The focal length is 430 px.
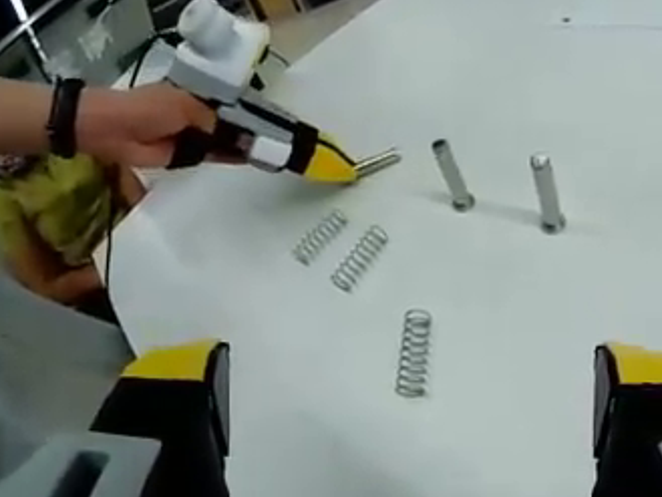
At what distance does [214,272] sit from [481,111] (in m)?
0.302

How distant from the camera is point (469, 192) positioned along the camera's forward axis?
1.022 ft

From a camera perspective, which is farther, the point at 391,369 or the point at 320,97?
the point at 320,97

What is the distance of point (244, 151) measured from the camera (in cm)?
34.5

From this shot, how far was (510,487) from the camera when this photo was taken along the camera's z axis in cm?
17.0

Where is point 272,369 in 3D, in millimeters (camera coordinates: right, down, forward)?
(-43, 86, 293)

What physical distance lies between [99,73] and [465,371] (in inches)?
231.84

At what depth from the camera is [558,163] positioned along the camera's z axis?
0.927 ft

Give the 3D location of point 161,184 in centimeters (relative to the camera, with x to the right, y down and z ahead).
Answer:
(-27.4, -9.2, 64.5)

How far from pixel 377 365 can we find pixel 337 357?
3.0 cm

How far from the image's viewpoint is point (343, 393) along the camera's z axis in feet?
0.834

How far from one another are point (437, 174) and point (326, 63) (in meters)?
0.415

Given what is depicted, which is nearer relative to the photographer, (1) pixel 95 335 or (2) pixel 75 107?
(2) pixel 75 107

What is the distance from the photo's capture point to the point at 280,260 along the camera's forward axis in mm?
370

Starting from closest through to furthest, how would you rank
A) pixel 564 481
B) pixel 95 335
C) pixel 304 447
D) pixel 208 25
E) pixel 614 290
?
pixel 564 481 → pixel 614 290 → pixel 304 447 → pixel 208 25 → pixel 95 335

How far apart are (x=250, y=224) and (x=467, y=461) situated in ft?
1.029

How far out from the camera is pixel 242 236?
0.424 meters

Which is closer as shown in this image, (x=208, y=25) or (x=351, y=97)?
(x=208, y=25)

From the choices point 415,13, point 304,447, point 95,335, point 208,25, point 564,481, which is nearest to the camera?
point 564,481

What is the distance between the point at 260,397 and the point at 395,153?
9.67 inches

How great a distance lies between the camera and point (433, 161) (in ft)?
1.171

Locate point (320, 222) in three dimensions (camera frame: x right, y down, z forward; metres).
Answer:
(-0.009, -0.023, 0.377)

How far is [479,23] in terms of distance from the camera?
1.674 ft
